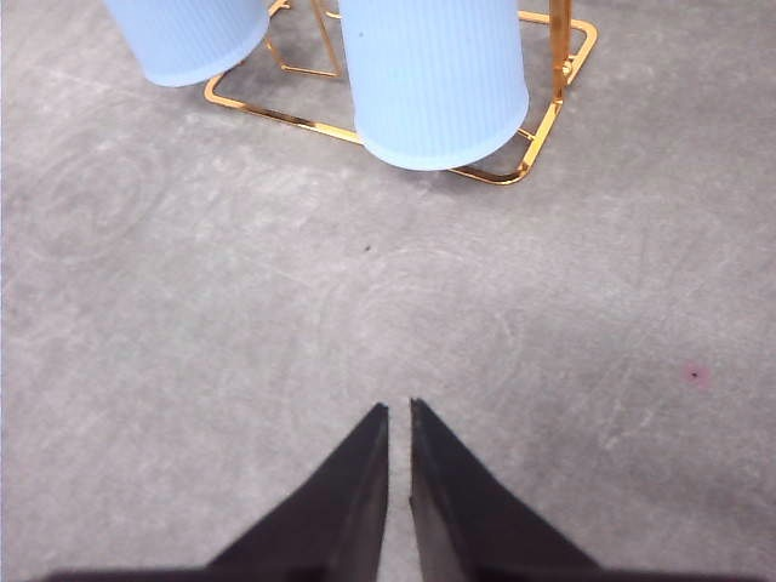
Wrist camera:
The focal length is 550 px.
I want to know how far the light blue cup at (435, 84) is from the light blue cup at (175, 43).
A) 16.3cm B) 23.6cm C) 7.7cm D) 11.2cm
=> A) 16.3cm
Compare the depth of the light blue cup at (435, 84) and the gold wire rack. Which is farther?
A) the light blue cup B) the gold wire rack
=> B) the gold wire rack
